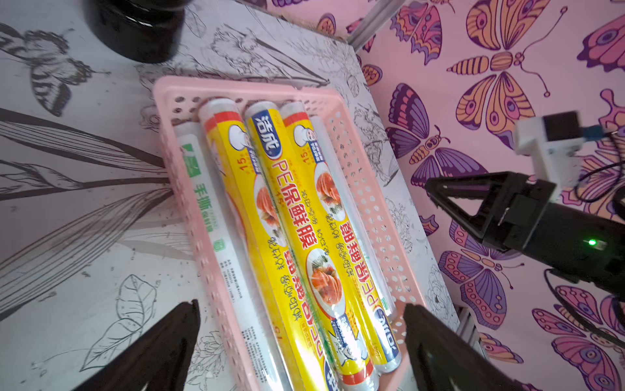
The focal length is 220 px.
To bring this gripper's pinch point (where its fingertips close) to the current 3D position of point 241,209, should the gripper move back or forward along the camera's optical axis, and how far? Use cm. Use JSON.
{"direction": "forward", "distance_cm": 10.5}

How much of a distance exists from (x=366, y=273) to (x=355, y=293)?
0.086 feet

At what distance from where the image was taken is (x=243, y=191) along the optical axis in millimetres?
201

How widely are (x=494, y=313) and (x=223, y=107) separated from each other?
699 millimetres

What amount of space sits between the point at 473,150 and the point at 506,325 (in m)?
0.38

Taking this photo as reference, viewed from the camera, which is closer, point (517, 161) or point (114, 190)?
point (114, 190)

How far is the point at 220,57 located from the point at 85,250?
0.905 feet

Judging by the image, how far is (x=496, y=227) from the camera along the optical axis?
21.9 cm

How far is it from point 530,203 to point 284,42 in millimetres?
430

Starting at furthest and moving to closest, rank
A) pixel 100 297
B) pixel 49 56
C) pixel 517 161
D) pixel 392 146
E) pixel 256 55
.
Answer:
pixel 392 146 > pixel 517 161 > pixel 256 55 > pixel 49 56 > pixel 100 297

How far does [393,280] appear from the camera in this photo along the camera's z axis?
32.7cm

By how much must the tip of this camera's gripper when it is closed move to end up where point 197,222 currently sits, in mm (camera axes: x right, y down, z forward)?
(-80, -28, 72)

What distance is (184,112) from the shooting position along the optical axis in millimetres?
208

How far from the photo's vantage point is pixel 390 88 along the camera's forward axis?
582mm

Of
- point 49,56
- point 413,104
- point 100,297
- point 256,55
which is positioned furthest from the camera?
point 413,104

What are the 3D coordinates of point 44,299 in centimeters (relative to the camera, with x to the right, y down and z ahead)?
(-19.1, 7.5, 16.2)

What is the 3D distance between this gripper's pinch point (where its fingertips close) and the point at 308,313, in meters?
0.12

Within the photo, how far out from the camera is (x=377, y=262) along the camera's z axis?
0.33 metres

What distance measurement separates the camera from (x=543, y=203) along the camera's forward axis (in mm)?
195

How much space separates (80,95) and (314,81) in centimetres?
35.5

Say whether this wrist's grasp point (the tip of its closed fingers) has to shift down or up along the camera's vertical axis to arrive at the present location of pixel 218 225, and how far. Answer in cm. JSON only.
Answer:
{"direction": "up", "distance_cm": 2.0}

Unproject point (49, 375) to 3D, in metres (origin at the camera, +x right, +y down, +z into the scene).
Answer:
(-0.178, 0.121, 0.154)

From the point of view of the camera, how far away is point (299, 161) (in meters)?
0.26

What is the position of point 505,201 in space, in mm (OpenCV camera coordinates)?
(196, 8, 211)

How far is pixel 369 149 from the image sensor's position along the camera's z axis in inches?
19.45

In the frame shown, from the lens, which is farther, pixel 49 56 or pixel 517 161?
pixel 517 161

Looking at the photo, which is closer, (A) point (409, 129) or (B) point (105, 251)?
(B) point (105, 251)
